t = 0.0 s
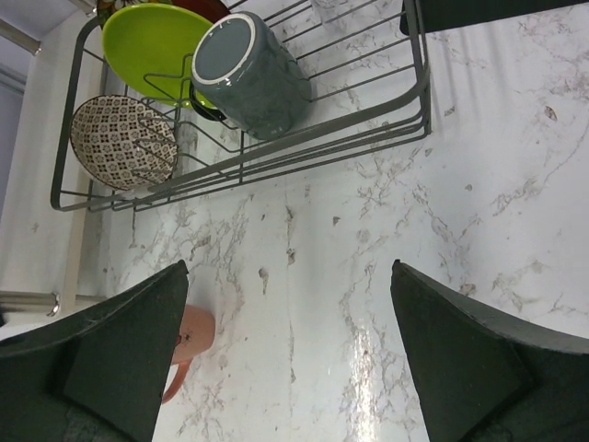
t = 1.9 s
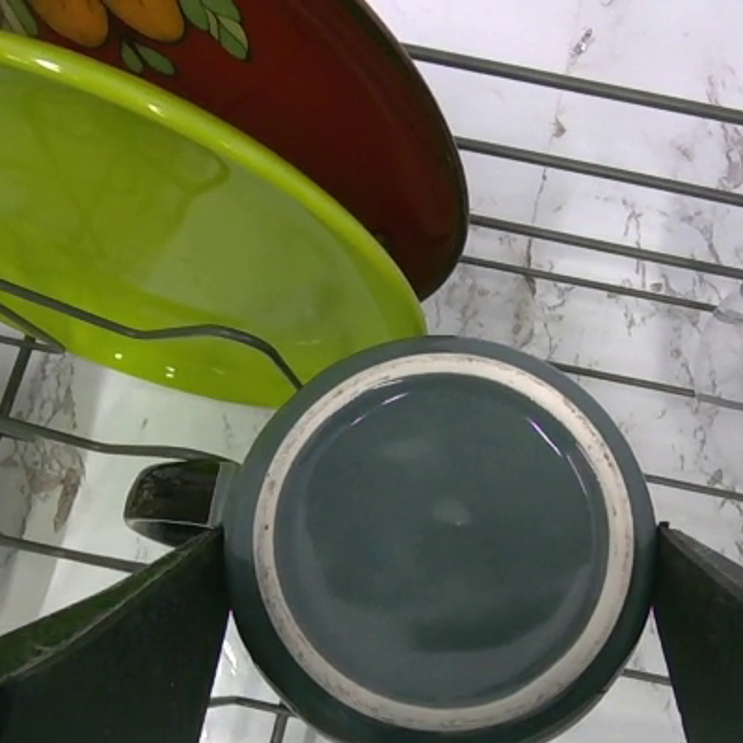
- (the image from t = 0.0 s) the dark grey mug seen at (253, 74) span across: 8.1 cm.
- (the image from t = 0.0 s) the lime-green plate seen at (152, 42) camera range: 37.2 cm.
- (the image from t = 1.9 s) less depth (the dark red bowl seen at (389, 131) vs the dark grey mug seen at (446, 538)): The dark grey mug.
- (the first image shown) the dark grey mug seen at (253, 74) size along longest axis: 11.5 cm.
